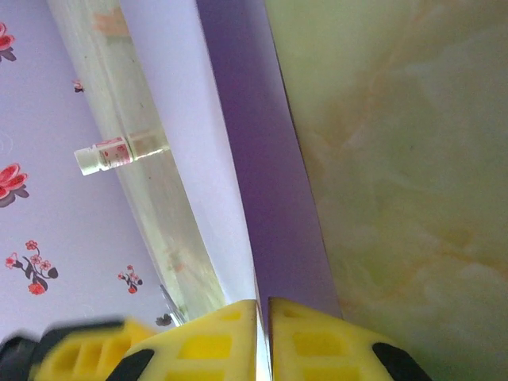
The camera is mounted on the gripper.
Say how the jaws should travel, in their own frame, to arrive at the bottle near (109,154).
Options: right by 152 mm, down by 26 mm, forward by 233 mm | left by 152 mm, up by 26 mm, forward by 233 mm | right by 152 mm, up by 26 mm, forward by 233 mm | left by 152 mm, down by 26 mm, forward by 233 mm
left by 152 mm, down by 26 mm, forward by 233 mm
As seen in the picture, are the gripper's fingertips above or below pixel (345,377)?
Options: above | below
above
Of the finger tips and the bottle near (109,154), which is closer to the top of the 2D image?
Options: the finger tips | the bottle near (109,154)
the bottle near (109,154)
